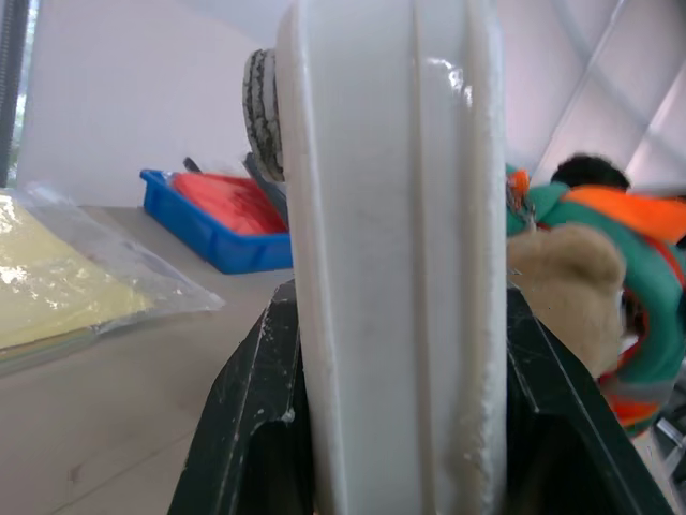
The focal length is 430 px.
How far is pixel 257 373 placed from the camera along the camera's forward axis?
0.061 m

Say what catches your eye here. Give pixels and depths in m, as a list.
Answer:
- box (391, 269): 0.058 m

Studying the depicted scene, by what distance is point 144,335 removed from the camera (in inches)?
15.83

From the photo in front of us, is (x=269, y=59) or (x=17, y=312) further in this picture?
(x=17, y=312)

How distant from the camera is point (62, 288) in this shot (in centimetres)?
40.3

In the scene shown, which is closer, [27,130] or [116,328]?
[116,328]

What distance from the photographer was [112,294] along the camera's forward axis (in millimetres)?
426

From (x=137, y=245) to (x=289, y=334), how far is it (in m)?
0.560

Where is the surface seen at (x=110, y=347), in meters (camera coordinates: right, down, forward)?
(-0.206, 0.078, 0.371)

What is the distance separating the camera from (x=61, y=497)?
0.242 meters

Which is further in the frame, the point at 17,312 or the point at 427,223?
the point at 17,312

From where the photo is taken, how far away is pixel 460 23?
5.8 centimetres

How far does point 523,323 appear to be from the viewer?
0.070m

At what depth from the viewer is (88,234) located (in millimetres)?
513

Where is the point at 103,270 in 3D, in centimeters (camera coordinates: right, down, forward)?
(-26.1, 1.3, 45.6)

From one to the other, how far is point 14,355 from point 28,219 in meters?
0.224

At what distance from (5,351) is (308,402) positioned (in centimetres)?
36.8

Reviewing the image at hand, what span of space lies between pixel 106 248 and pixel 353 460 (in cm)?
53.3
